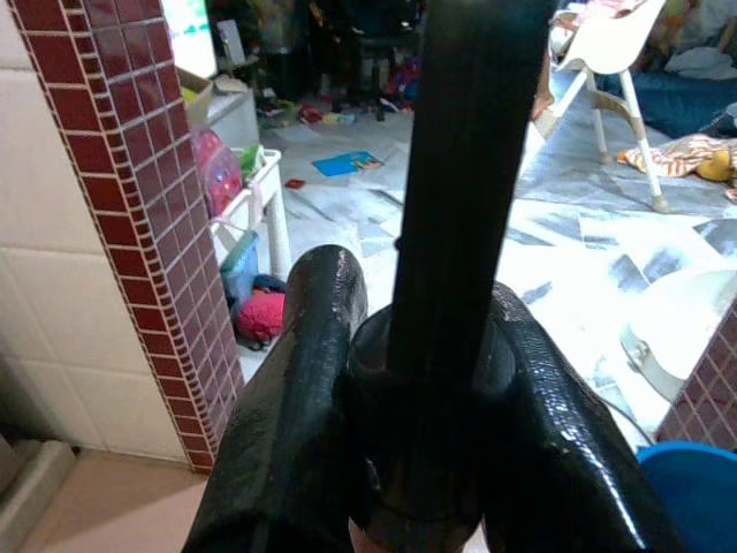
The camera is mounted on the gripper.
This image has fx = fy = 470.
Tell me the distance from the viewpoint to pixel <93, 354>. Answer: The depth is 29.7 in.
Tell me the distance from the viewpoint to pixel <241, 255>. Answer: The depth is 46.6 in.
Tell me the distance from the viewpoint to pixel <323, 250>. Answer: The depth is 4.0 in.
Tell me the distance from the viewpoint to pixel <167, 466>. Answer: The depth is 35.8 in.
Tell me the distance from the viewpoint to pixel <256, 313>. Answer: The depth is 46.0 in.
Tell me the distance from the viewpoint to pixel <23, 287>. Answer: The depth is 27.3 in.
